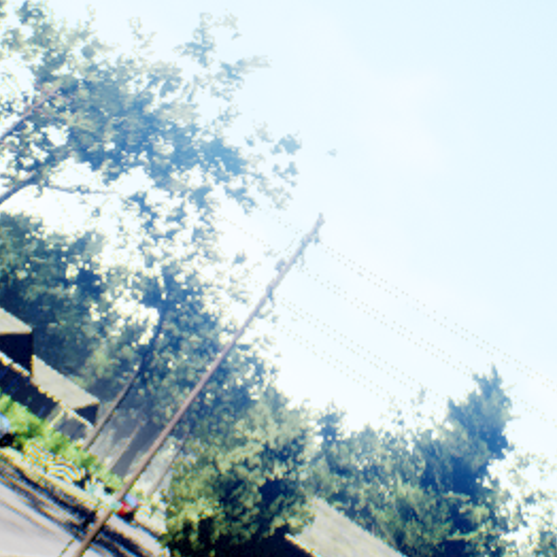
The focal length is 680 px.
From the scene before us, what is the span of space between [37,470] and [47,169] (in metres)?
24.6

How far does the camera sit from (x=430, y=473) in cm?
4879

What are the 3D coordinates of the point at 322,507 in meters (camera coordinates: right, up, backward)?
(2.81, -10.97, -38.19)

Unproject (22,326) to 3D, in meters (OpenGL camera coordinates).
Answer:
(-18.16, -2.52, -57.86)

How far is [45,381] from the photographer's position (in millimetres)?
86584

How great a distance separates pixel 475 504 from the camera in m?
45.6

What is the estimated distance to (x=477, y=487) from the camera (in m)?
45.5

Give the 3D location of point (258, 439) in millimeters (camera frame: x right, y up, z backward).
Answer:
(-242, -4220, -21303)

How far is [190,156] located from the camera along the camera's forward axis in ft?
121

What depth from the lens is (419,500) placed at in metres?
45.6

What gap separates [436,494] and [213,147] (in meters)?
25.5

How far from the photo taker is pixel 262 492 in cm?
2244

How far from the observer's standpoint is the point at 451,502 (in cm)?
4425

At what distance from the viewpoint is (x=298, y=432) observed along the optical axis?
21.2 meters
